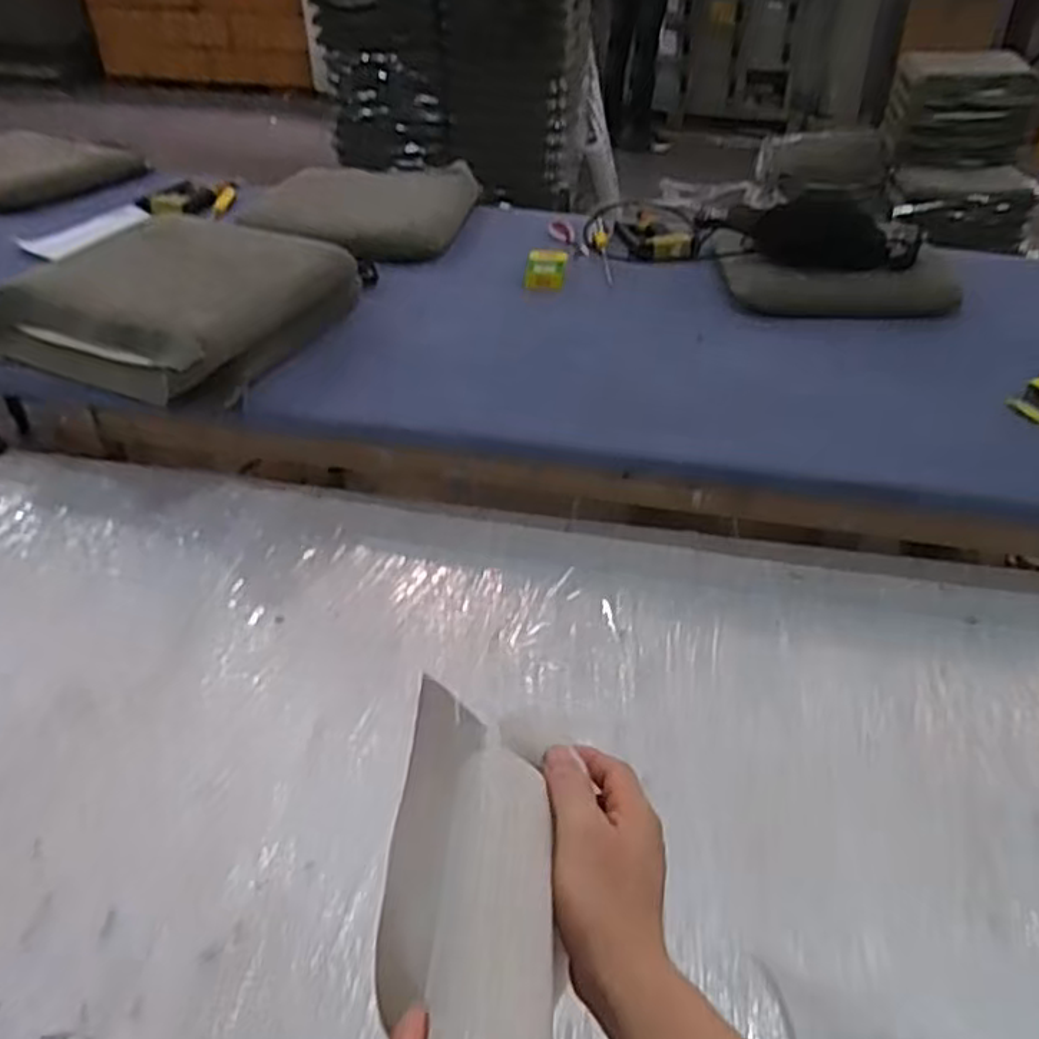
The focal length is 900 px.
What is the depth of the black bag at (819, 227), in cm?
170.2
